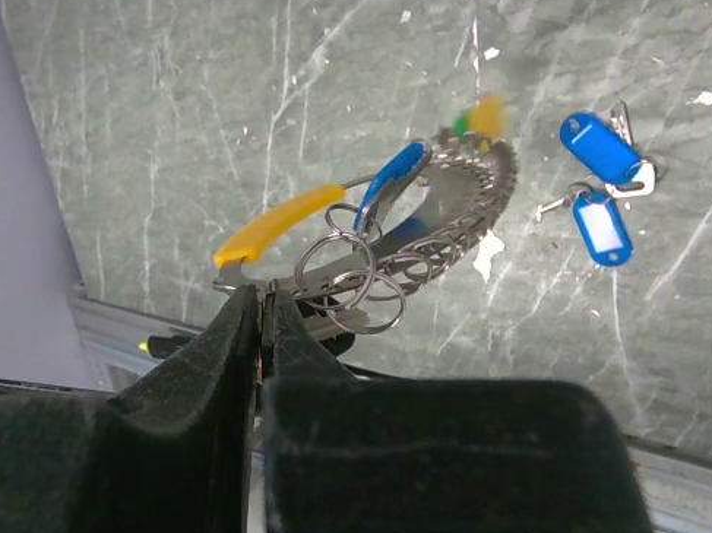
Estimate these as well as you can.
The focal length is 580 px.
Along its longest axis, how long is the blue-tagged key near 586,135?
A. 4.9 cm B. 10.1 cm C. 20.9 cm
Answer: A
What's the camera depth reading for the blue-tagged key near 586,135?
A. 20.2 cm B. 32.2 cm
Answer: B
